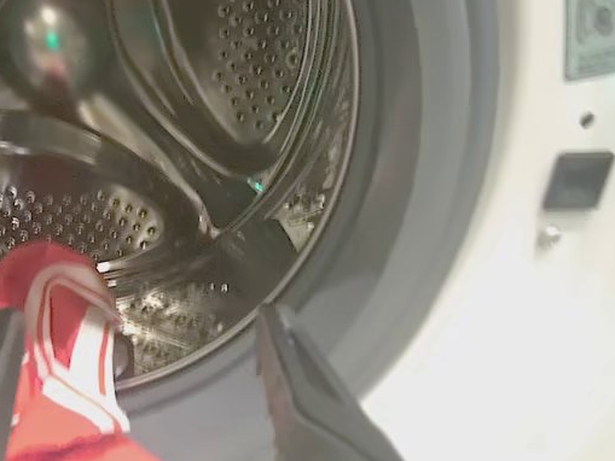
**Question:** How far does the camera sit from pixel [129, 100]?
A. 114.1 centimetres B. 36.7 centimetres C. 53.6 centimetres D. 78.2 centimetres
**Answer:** C.

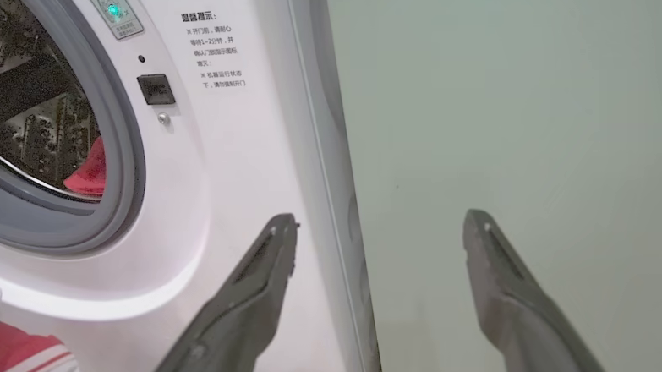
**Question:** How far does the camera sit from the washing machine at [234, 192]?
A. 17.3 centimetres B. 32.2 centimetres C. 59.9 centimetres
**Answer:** B.

